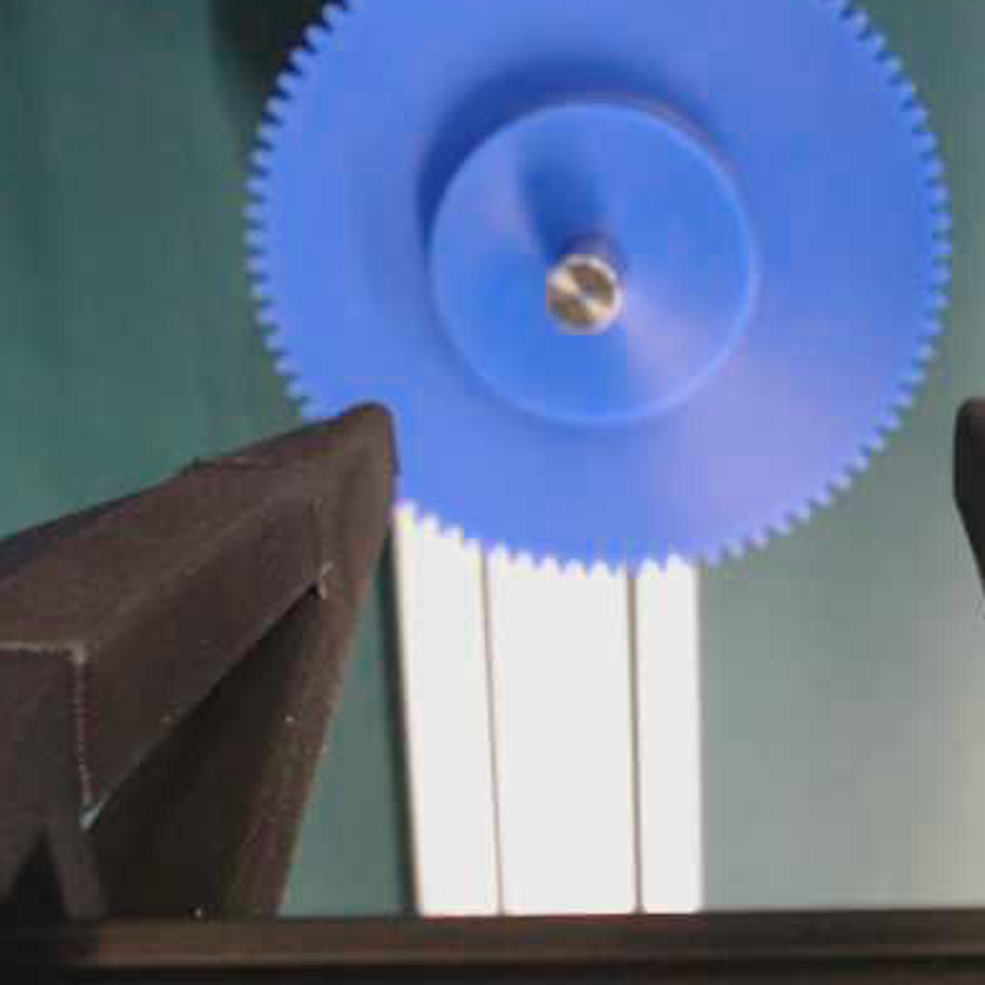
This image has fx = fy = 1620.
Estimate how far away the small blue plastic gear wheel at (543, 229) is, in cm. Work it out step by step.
Physical size ≈ 12.4 cm
Endpoints: (249, 217), (944, 246)
Size in pixels = √((944 − 249)² + (246 − 217)²) = 696 px
Distance = focal length × physical size ÷ size in pixels = 1620 × 12.4 ÷ 696 = 28.9 cm
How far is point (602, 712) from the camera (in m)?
0.351
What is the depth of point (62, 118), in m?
0.339
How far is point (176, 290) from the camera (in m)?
0.349
